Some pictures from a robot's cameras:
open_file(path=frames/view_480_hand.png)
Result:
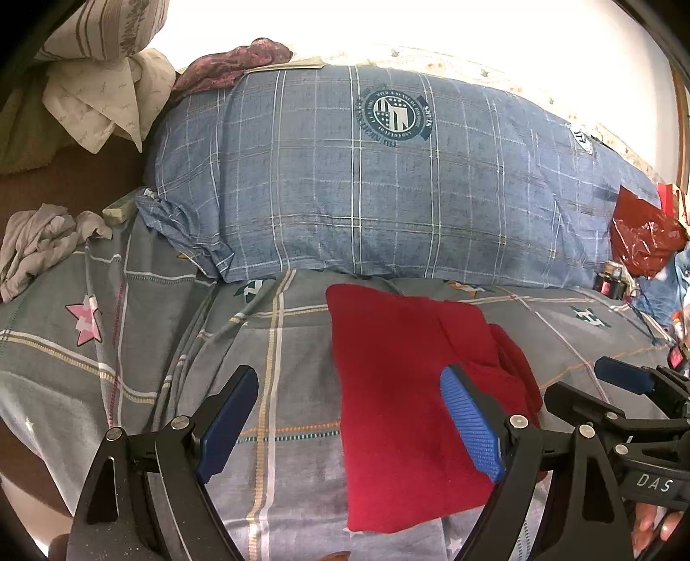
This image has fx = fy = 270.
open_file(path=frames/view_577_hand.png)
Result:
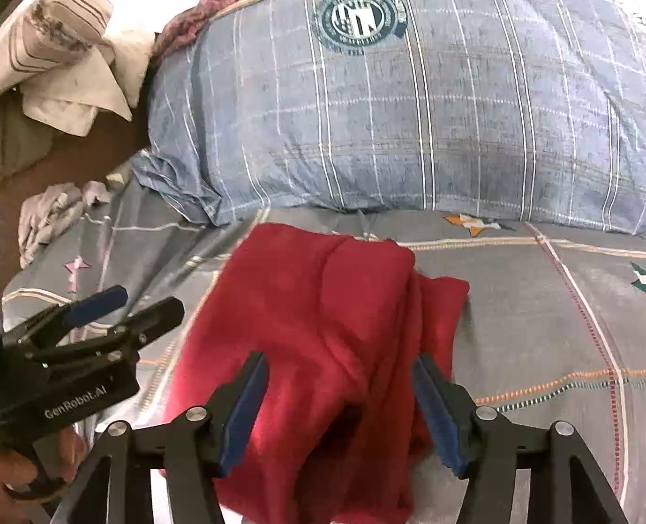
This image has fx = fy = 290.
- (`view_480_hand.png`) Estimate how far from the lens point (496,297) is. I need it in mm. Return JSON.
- {"answer_mm": 451}
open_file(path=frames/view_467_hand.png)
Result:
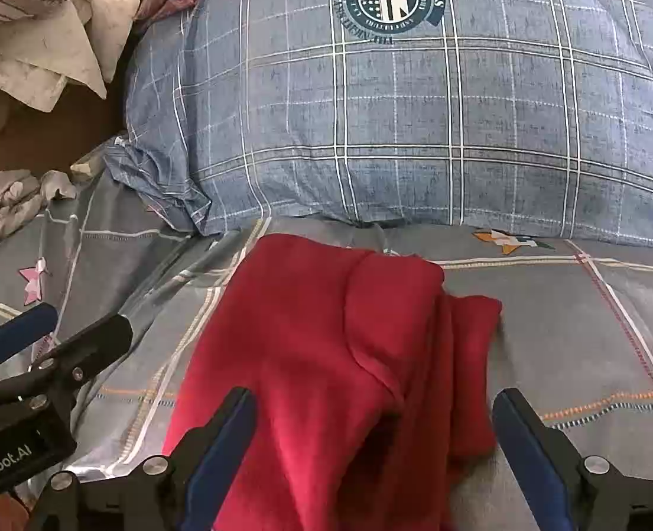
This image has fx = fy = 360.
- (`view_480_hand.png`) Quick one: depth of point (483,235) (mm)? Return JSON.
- {"answer_mm": 496}
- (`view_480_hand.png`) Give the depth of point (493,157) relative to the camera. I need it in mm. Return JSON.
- {"answer_mm": 461}
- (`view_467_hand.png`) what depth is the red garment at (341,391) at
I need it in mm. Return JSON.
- {"answer_mm": 194}
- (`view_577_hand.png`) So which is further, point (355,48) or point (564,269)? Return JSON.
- {"answer": "point (355,48)"}
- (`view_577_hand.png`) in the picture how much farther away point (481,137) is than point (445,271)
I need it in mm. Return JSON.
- {"answer_mm": 55}
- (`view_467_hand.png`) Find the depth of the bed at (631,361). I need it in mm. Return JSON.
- {"answer_mm": 206}
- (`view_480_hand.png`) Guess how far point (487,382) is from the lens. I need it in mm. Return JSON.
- {"answer_mm": 211}
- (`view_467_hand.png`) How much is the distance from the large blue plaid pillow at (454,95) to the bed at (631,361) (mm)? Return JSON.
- {"answer_mm": 369}
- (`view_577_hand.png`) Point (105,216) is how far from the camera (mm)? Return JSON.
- {"answer_mm": 437}
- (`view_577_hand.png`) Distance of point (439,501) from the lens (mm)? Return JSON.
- {"answer_mm": 119}
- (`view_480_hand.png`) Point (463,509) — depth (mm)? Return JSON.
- {"answer_mm": 128}
